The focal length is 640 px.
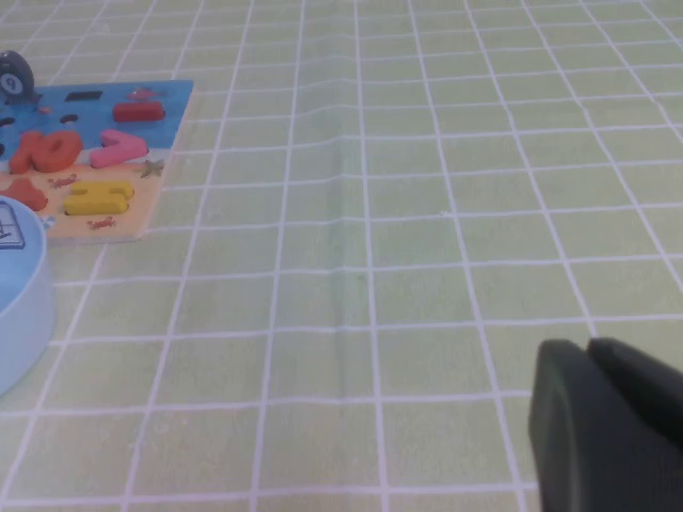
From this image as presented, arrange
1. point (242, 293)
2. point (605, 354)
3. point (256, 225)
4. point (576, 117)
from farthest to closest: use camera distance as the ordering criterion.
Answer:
point (576, 117) → point (256, 225) → point (242, 293) → point (605, 354)

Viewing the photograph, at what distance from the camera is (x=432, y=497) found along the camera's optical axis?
0.23 meters

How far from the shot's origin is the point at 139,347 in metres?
0.29

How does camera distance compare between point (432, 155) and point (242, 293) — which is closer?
point (242, 293)

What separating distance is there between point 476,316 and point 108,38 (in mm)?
418

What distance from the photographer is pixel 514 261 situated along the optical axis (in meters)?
0.32

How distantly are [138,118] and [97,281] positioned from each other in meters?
0.15

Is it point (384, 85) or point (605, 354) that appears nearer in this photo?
point (605, 354)

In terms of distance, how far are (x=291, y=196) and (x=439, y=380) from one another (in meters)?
0.15

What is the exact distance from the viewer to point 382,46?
1.631 feet

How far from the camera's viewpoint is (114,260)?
0.34 meters

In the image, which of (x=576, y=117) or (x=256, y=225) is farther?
(x=576, y=117)

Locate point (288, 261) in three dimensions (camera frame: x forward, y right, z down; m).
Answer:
(0.328, -0.023, -0.001)

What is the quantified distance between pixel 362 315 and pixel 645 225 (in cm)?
15.3

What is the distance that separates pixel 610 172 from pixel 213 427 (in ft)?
0.84

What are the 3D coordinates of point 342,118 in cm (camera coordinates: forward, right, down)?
(42.5, 0.6, -9.5)

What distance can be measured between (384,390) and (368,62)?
29.5cm

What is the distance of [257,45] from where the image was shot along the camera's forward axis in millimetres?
515

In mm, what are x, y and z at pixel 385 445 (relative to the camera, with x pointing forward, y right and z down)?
(247, 20, 70)

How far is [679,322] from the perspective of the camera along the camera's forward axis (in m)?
0.28

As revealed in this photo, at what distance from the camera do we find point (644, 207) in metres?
0.34

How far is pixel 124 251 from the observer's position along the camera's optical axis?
1.128 ft

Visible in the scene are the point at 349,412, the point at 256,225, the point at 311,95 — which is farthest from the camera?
the point at 311,95
